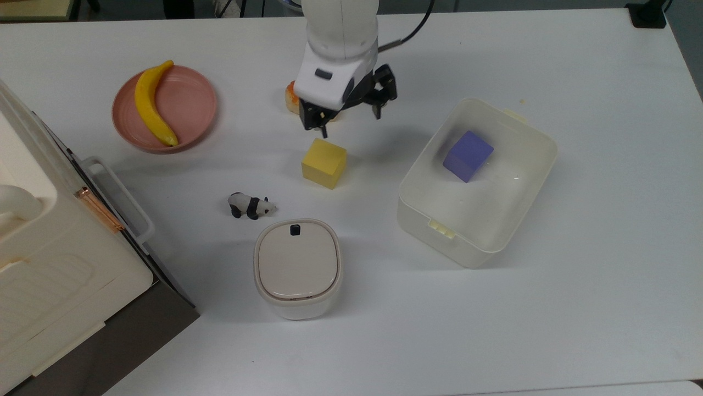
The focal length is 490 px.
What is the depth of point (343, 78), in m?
0.583
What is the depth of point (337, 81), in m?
0.583
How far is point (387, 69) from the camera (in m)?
0.708
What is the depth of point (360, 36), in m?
0.556
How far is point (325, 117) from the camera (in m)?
0.726
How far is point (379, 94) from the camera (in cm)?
75.3
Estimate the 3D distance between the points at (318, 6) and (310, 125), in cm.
24.1
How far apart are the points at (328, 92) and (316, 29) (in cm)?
7.2
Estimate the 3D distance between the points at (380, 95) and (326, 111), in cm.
9.1
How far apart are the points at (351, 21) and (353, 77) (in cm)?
8.1
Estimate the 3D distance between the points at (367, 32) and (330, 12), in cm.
6.4
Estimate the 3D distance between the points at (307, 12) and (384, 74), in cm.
19.9
